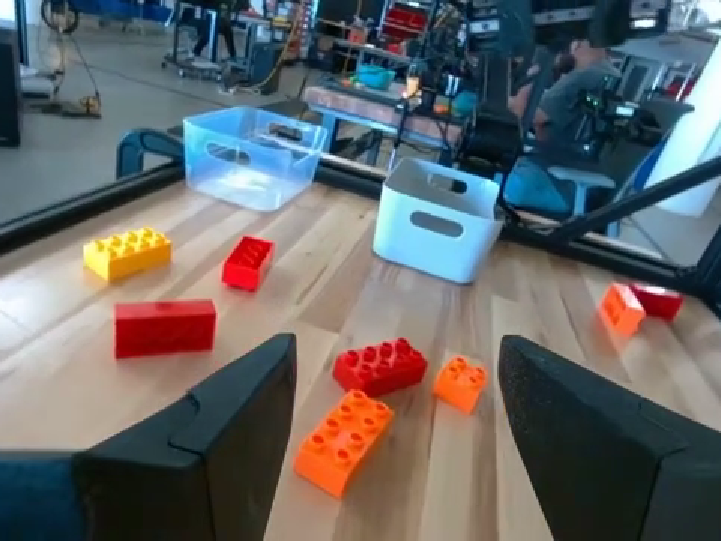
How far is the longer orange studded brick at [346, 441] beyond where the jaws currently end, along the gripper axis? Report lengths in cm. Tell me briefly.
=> 13 centimetres forward.
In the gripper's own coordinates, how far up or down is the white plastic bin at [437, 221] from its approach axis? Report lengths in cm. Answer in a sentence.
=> The gripper's vertical error to the white plastic bin at [437, 221], expressed in its own frame, is 7 centimetres down.
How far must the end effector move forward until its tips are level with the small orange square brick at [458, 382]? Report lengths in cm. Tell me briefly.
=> 21 centimetres from the fingertips.
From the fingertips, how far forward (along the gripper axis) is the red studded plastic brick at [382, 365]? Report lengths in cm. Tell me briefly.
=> 21 centimetres ahead.
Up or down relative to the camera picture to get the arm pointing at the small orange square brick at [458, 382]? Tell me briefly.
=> Direction: down.
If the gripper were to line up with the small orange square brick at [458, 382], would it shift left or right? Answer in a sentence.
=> For the small orange square brick at [458, 382], it's right.
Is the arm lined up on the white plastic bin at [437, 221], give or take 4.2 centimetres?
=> No.
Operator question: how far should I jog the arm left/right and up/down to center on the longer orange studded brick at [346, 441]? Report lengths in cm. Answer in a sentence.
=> Shift it 2 centimetres to the left and 13 centimetres down.
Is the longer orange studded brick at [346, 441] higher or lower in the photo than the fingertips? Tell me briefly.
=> The longer orange studded brick at [346, 441] is lower in the photo.
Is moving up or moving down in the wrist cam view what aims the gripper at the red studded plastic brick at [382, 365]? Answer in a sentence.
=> Nudge it down.
